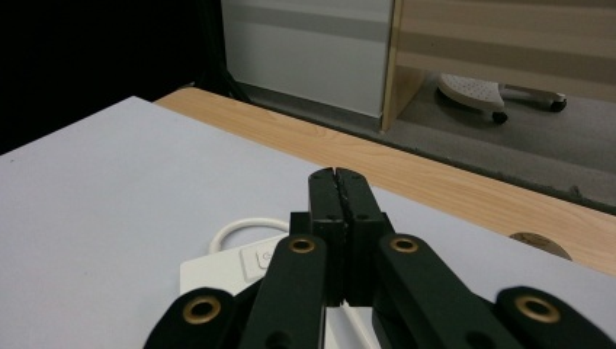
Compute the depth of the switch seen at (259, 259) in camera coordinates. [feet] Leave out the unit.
0.7
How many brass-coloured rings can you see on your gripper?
Four brass-coloured rings.
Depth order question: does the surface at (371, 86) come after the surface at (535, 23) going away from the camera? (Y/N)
Y
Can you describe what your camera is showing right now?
My black gripper is closed above a white device with a cable, which rests on a pale sheet on a wood-edged table, with a grey floor and office furniture beyond.
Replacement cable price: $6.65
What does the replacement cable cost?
$6.65
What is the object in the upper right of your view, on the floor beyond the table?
It's the base of a chair with dark wheels.
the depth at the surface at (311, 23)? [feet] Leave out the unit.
4.5
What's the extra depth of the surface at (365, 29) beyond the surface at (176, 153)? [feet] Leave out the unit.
3.0
